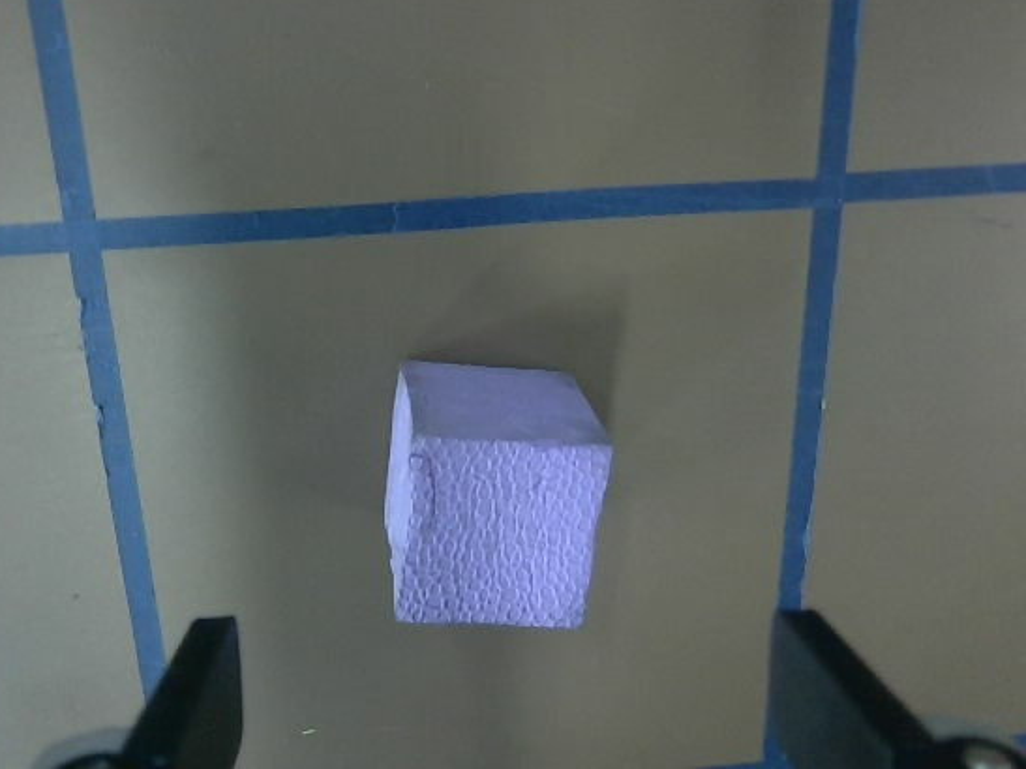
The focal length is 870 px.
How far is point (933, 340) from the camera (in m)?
0.300
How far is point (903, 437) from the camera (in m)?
0.310
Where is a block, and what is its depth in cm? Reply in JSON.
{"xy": [497, 454], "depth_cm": 23.1}
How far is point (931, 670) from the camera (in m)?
0.342
